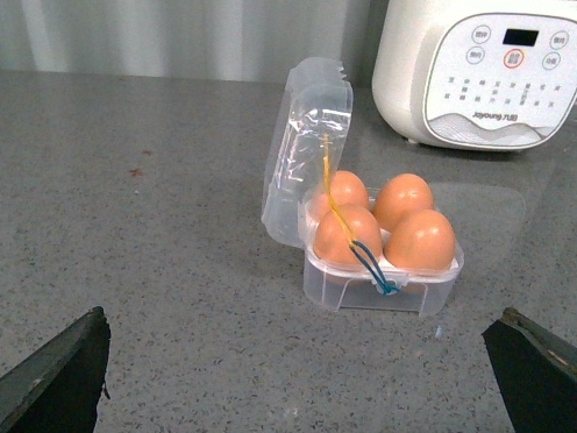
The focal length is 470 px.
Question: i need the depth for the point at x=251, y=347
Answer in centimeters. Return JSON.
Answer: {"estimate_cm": 26.4}

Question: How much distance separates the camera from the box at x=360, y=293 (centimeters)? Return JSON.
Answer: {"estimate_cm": 29.2}

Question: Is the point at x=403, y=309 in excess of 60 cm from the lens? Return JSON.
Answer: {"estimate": false}

